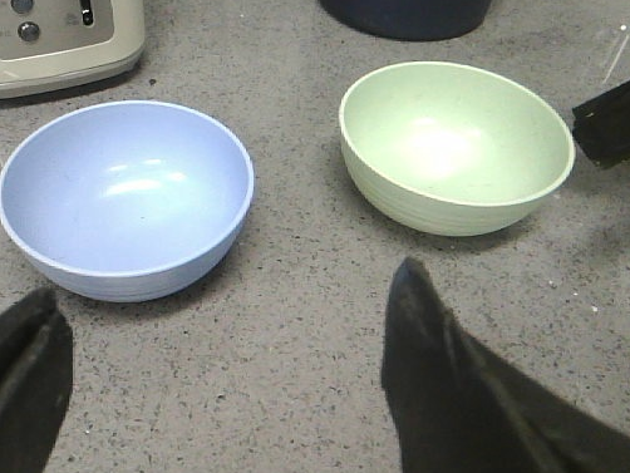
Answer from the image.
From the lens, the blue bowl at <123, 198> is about 38.0 centimetres away.
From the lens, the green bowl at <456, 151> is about 41.7 centimetres away.
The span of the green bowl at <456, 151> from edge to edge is 12.8 centimetres.
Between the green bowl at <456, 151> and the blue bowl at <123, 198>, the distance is 22.3 centimetres.
